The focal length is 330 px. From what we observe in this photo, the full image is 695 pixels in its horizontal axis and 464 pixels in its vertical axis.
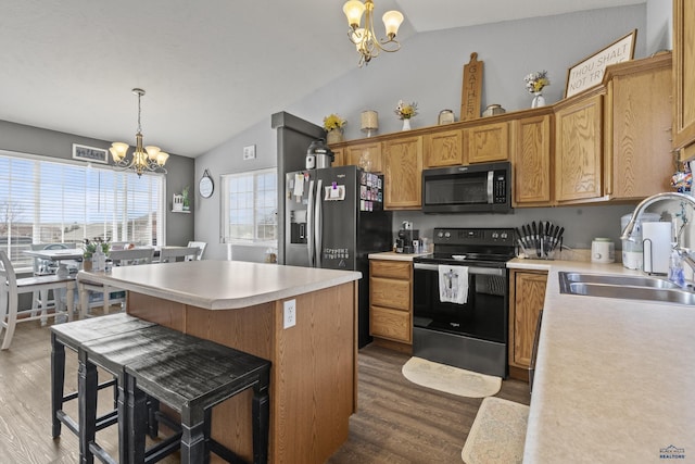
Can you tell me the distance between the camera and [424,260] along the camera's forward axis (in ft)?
9.86

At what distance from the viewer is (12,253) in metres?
4.27

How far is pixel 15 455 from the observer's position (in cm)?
176

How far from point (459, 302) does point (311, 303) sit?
166 cm

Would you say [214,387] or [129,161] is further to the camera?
[129,161]

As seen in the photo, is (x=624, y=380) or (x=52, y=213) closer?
(x=624, y=380)

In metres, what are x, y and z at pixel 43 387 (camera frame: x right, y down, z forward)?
(-2.29, 1.17, 2.50)

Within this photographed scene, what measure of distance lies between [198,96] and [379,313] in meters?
3.56

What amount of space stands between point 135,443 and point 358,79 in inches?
166

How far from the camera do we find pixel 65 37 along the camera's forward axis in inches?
120

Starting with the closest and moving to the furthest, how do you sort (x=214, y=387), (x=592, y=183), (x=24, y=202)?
(x=214, y=387) → (x=592, y=183) → (x=24, y=202)

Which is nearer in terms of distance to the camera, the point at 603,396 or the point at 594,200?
the point at 603,396

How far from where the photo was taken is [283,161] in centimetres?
373

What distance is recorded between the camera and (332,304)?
5.79 feet

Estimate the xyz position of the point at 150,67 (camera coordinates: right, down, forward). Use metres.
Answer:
(-2.13, -1.77, 3.58)

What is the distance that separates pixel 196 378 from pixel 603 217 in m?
3.29

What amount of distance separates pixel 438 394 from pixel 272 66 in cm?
392

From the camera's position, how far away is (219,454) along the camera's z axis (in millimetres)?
1594

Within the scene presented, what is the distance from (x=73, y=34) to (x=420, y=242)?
12.7ft

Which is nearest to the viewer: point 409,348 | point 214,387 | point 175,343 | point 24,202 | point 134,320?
point 214,387

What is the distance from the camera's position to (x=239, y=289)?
1364mm

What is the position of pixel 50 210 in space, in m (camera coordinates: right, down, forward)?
(-4.12, -0.30, 4.59)

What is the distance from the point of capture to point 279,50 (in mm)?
3785
